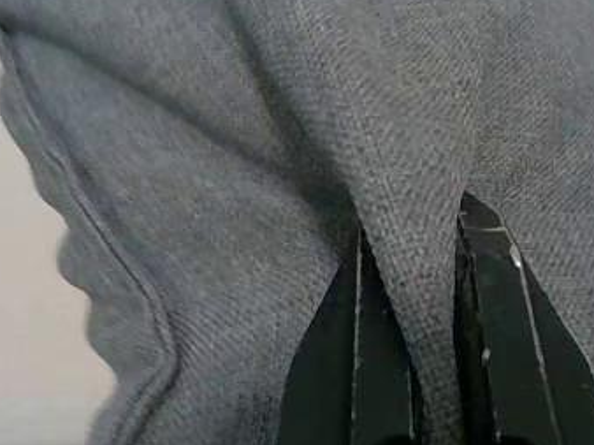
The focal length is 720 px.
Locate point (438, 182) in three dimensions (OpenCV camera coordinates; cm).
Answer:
(1.9, -0.5, 9.4)

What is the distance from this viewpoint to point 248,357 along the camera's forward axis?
11.0 cm

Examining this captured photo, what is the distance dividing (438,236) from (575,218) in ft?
0.169

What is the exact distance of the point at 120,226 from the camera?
133 mm

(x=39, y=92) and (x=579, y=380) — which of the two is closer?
(x=579, y=380)

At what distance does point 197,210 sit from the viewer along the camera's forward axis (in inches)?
4.98

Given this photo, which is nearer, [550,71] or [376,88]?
[376,88]

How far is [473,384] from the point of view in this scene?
0.249ft

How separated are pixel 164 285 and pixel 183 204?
0.014m

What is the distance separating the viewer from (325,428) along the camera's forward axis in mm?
73

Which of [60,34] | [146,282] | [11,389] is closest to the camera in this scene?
[146,282]

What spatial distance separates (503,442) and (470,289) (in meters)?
0.019

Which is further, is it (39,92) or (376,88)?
(39,92)

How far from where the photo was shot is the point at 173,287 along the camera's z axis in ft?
0.403

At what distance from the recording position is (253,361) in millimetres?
110

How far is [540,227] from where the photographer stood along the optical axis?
124mm

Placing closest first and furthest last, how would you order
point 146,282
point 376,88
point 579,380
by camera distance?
point 579,380 < point 376,88 < point 146,282

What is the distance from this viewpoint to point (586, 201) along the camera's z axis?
0.130 meters

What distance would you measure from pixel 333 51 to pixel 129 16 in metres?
0.054

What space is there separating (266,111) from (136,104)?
33 mm

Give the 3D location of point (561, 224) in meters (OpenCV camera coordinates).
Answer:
(0.047, 0.000, 0.125)

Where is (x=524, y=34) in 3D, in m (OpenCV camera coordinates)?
(0.047, -0.038, 0.141)
